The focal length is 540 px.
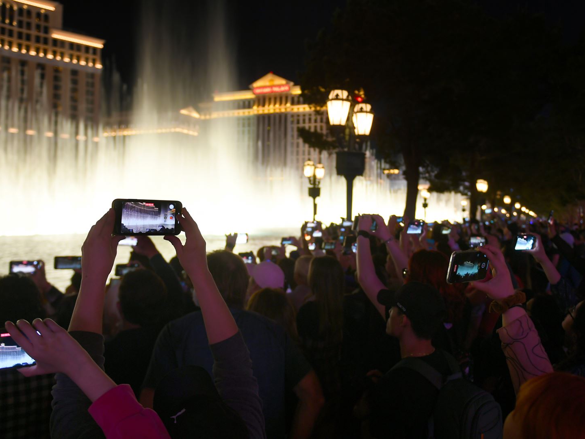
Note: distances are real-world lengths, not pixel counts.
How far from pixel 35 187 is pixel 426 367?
128 ft

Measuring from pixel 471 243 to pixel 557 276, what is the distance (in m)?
5.99

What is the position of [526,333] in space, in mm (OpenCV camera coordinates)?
(1147, 559, 2603)

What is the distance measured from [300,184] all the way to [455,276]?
192 ft

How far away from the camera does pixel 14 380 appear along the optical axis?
3.06 metres

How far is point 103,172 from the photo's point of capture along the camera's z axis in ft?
134

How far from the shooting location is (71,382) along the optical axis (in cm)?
183

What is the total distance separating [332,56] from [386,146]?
6676 millimetres

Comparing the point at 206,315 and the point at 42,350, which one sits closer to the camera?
the point at 42,350

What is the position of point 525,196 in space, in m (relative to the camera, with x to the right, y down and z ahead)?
(23.61, -2.33, 53.75)

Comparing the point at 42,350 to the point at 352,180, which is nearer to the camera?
the point at 42,350

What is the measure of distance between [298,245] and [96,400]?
8.00 meters

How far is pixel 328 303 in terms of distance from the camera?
413 centimetres

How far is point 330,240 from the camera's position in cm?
1225

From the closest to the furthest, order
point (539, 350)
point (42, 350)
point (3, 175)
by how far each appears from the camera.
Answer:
point (42, 350)
point (539, 350)
point (3, 175)

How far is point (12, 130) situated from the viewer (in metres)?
79.9

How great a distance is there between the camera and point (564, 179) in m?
33.9

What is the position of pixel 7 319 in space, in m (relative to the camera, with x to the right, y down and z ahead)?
(-1.99, 0.70, 3.85)

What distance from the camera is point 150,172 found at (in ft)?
135

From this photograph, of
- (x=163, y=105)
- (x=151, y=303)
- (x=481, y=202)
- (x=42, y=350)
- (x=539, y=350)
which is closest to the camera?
(x=42, y=350)

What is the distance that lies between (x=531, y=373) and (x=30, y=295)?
3490 millimetres

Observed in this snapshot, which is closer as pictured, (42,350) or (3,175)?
(42,350)

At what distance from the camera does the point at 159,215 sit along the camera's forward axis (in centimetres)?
204
